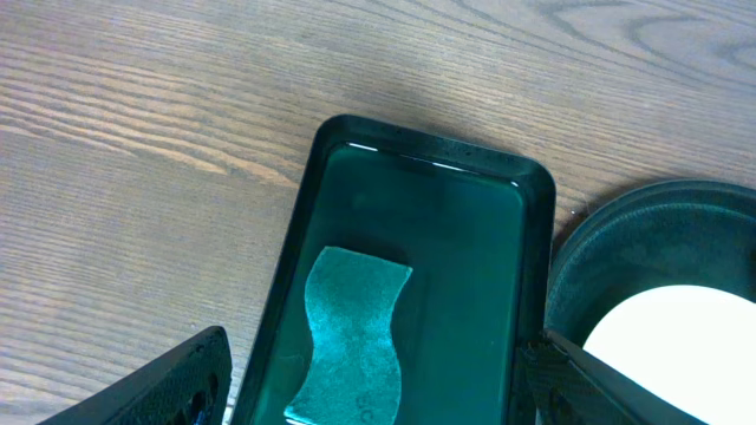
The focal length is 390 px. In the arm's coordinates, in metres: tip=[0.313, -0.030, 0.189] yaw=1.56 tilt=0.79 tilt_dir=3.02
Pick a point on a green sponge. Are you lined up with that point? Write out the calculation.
Green sponge: at (350, 391)
Spot straight below the gripper: (349, 344)
Gap right in the picture ≈ 0.001 m
Gap up in the picture ≈ -0.028 m
Picture right, in the arm's axes = (cos(yaw), sin(yaw)) = (cos(1.56), sin(1.56)) = (0.011, 1.000)
Picture up, in the arm's axes = (-sin(yaw), cos(yaw)) = (-1.000, 0.011)
Move = gap right × picture right + gap up × picture up = 0.001 × (0.011, 1.000) + (-0.028) × (-1.000, 0.011) = (0.028, 0.001) m
Target = tip + move = (0.313, -0.030) + (0.028, 0.001) = (0.341, -0.029) m
Length of the move = √(0.028² + 0.001²) = 0.028 m
Lined up (within 0.02 m)? 0.028 ≥ 0.02, so no
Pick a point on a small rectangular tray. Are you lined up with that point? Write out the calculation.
Small rectangular tray: at (421, 200)
Spot straight below the gripper: (349, 344)
Gap right in the picture ≈ 0.056 m
Gap up in the picture ≈ 0.116 m
Picture right, in the arm's axes = (cos(yaw), sin(yaw)) = (cos(1.56), sin(1.56)) = (0.011, 1.000)
Picture up, in the arm's axes = (-sin(yaw), cos(yaw)) = (-1.000, 0.011)
Move = gap right × picture right + gap up × picture up = 0.056 × (0.011, 1.000) + 0.116 × (-1.000, 0.011) = (-0.115, 0.057) m
Target = tip + move = (0.313, -0.030) + (-0.115, 0.057) = (0.198, 0.027) m
Length of the move = √((-0.115)² + 0.057²) = 0.128 m
Lined up (within 0.02 m)? 0.128 ≥ 0.02, so no
